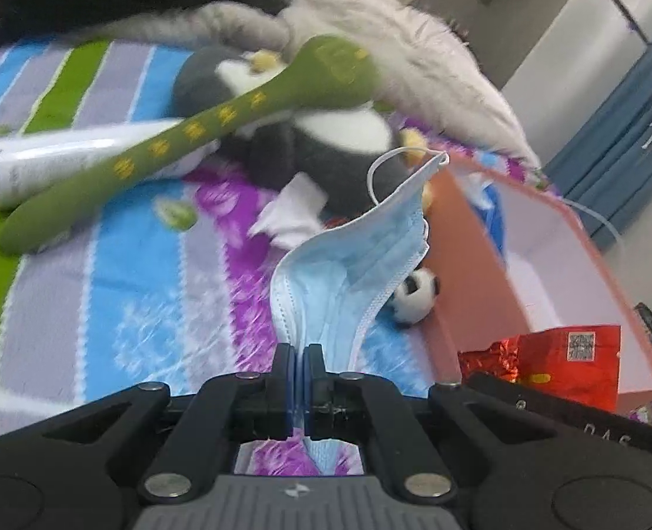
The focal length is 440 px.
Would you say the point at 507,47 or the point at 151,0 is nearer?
the point at 151,0

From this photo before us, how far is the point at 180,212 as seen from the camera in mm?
398

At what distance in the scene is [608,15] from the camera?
1589 mm

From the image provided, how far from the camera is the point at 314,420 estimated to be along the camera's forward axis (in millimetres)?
104

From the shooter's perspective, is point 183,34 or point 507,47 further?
point 507,47

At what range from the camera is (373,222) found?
7.69 inches

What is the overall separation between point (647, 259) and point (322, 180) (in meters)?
2.38

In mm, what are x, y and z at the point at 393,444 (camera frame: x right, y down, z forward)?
(12, 32, 73)

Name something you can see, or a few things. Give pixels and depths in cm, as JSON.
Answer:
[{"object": "white tube", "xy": [65, 159], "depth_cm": 31.6}, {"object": "green plush stick", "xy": [183, 142], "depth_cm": 36.6}, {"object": "large grey penguin plush", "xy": [300, 130], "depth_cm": 45.5}, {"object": "grey fluffy blanket", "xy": [394, 30], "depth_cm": 104.6}, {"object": "blue face mask", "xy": [353, 271], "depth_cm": 19.5}]

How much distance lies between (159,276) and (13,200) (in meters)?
0.14

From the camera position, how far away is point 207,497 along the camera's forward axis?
0.06m

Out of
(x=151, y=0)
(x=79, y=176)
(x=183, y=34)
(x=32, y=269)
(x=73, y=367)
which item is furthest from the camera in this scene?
(x=183, y=34)

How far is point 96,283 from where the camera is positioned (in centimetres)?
30.9

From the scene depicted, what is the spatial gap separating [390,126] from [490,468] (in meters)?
0.54

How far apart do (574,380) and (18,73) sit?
59.1 cm

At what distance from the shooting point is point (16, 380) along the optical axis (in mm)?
226

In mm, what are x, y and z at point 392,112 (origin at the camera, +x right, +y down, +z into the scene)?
(123, -275, 760)

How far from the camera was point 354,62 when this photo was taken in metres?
0.47
